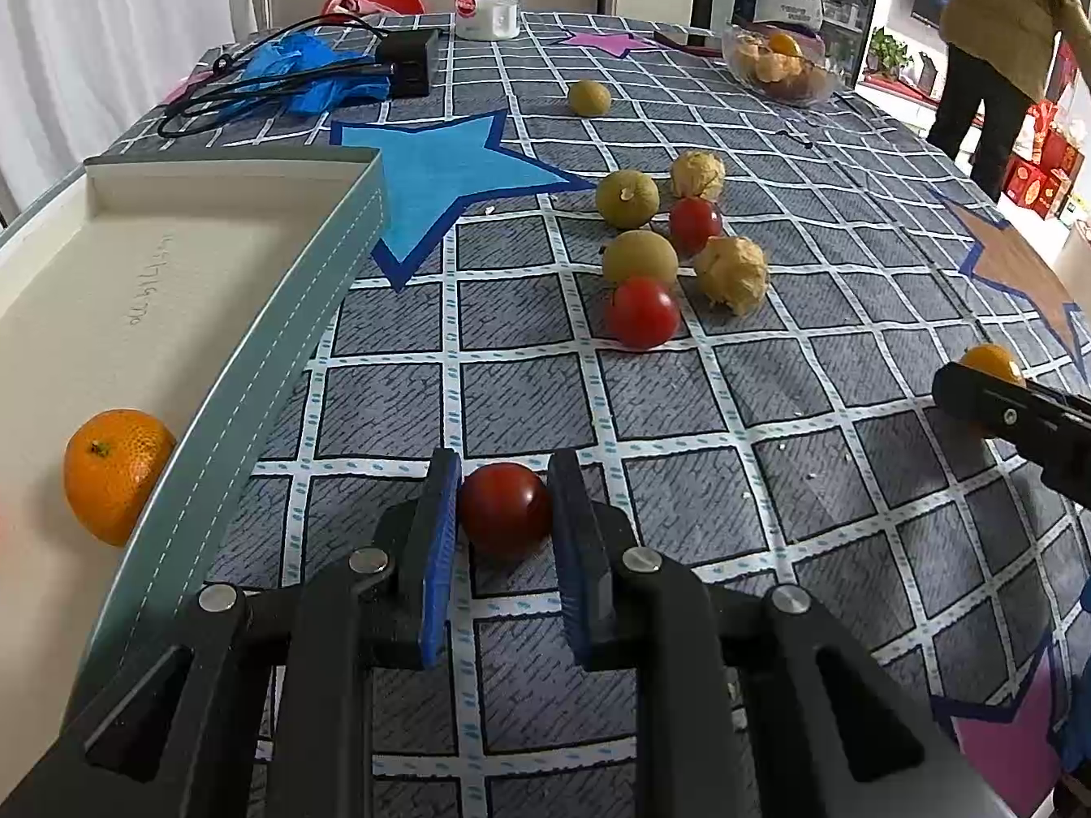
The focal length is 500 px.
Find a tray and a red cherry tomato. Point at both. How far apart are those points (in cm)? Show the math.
Tray: pixel (169, 287), depth ≈ 17.5 cm
Red cherry tomato: pixel (642, 312), depth ≈ 14.9 cm
Offset in the image plane ≈ 18.3 cm
Depth offset = 17.5 − 14.9 = 2.6 cm
Distance = √(offset in the image plane² + depth offset²) = √(18.3² + 2.6²) = 18.5 cm
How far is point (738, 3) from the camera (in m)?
1.271
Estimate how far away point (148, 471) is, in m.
0.095
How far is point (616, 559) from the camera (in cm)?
7.9
